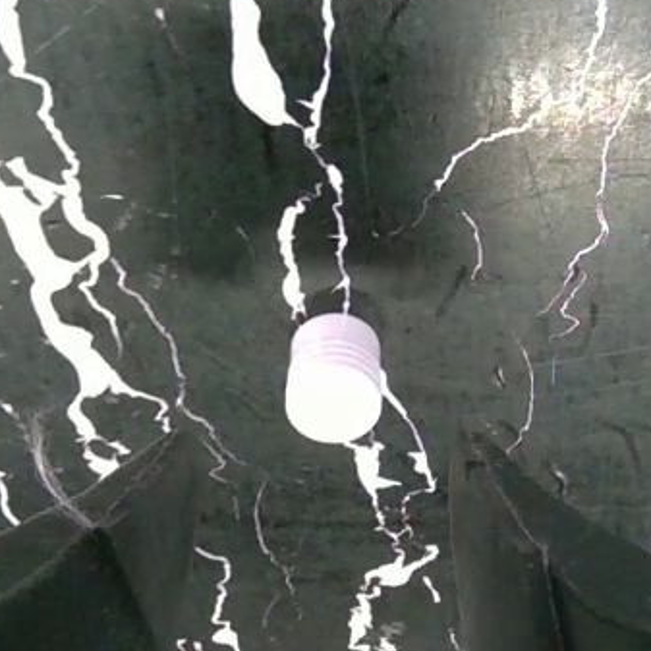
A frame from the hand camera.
In this image, is the white cap narrower than 1 centimetre? Return a boolean. -> false
How far back from the lens is the white cap (cm)? Leave out the unit. -> 17.2
